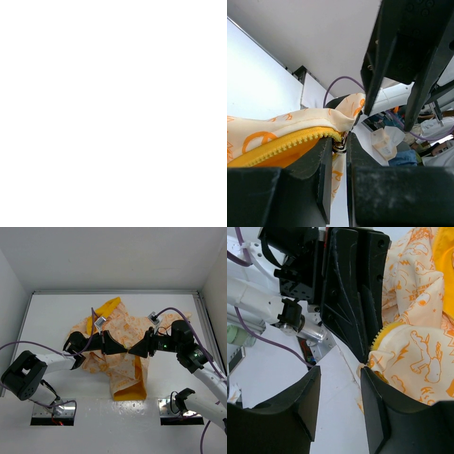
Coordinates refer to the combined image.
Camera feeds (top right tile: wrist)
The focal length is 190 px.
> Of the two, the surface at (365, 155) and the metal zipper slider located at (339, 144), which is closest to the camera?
The surface at (365, 155) is closer to the camera.
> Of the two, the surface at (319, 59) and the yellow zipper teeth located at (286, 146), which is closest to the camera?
The yellow zipper teeth located at (286, 146) is closer to the camera.
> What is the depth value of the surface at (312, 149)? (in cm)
I'd say 10.7cm.
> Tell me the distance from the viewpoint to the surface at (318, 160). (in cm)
8.9cm, roughly.
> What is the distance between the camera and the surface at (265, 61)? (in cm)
It's roughly 57.4cm from the lens.
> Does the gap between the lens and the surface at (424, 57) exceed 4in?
Yes
